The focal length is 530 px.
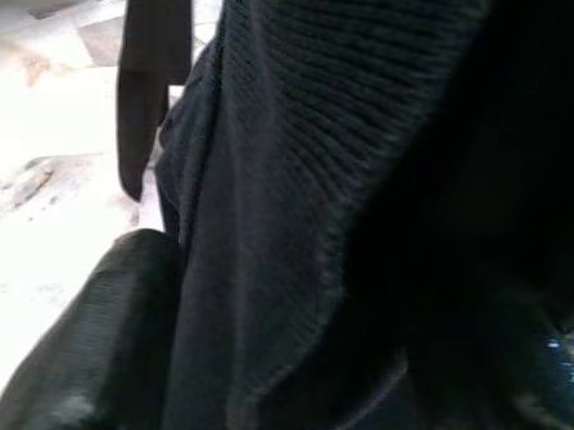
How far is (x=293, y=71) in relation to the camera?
0.212 ft

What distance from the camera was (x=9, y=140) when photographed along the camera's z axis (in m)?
1.073

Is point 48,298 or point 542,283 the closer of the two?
point 542,283

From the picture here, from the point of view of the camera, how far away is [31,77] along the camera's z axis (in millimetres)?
1206

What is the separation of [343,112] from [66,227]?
38.46 inches

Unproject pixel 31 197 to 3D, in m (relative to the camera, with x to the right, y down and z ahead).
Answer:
(-0.500, -0.035, 0.983)

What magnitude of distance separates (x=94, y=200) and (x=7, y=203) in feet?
0.555

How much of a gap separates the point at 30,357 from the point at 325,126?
0.149 feet

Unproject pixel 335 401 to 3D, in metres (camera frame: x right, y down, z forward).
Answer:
(0.009, 0.034, 0.094)

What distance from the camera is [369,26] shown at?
59 mm

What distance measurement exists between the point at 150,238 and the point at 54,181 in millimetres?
1024

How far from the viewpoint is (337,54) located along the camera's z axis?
0.201 feet

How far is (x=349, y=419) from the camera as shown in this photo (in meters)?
0.095

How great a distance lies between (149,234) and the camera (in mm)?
90

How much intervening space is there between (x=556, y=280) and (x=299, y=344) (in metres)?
0.043

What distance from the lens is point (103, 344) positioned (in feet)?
0.199

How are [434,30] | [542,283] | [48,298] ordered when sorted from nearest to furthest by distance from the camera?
[434,30] < [542,283] < [48,298]

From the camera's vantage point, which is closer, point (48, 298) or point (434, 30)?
point (434, 30)

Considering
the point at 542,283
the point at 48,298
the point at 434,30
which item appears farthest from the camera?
the point at 48,298

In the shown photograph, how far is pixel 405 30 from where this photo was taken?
5.8 cm

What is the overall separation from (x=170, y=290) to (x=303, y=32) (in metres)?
0.042

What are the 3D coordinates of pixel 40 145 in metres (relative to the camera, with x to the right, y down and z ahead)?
(-0.522, -0.147, 1.067)
